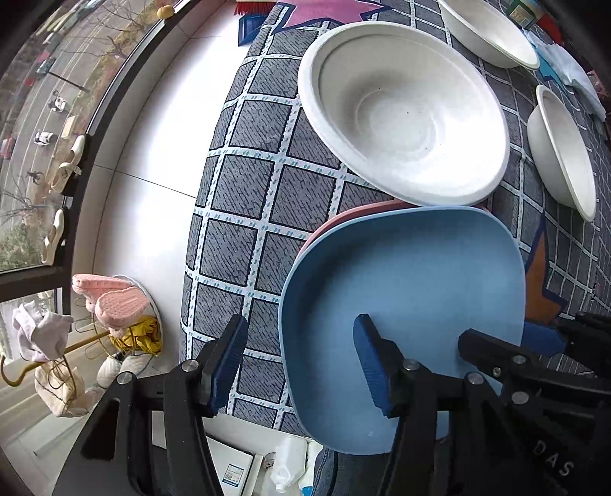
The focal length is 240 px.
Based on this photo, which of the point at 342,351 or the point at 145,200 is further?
the point at 145,200

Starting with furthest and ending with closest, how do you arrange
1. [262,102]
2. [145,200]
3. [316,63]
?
1. [145,200]
2. [262,102]
3. [316,63]

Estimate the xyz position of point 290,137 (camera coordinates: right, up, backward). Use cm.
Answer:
(-0.7, 8.1, -14.4)

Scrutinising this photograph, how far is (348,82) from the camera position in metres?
0.12

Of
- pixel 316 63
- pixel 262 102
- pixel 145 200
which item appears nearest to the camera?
pixel 316 63

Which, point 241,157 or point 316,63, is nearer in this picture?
point 316,63

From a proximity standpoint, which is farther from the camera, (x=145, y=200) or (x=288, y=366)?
(x=145, y=200)

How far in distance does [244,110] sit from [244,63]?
59 mm

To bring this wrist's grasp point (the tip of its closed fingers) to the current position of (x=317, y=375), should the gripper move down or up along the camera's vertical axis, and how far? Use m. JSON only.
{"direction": "down", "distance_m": 0.037}

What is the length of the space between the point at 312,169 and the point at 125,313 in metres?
0.81

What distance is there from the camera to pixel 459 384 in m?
0.06

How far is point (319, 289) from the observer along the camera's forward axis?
127 mm

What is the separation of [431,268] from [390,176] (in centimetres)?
5.7

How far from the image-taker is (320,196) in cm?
14.8

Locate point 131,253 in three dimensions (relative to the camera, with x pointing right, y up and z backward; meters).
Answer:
(-0.726, 0.025, -0.826)

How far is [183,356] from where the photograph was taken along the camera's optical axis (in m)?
0.17

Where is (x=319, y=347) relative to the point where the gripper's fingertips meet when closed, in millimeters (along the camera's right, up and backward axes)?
(11, -17, 0)

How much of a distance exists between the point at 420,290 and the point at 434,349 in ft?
0.13

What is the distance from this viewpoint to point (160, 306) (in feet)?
2.74

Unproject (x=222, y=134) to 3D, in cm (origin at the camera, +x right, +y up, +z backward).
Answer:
(-5.7, 9.2, -15.0)

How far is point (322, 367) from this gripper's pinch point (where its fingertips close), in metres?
0.03

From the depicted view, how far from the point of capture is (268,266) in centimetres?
15.6

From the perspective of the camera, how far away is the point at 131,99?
0.67 m

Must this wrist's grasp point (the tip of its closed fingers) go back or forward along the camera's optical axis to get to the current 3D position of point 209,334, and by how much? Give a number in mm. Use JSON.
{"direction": "forward", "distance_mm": 34}

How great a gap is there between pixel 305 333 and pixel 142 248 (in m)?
0.96

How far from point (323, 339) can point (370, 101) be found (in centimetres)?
16.2

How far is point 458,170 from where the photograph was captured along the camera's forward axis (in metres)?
0.12
